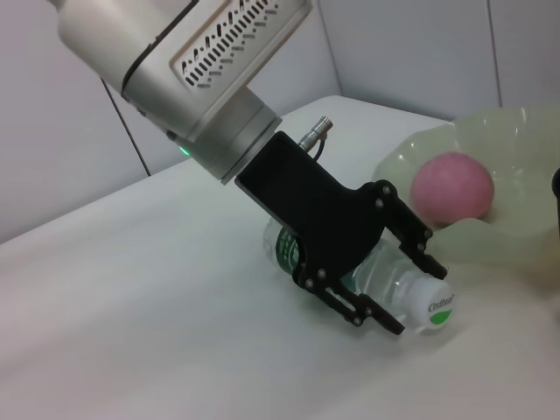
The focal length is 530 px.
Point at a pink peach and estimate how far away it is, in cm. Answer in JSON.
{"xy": [452, 186], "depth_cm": 42.9}
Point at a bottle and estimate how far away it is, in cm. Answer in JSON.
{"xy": [385, 271], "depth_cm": 36.0}
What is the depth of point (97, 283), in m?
0.58
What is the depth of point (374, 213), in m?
0.34
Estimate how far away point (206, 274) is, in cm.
52.6
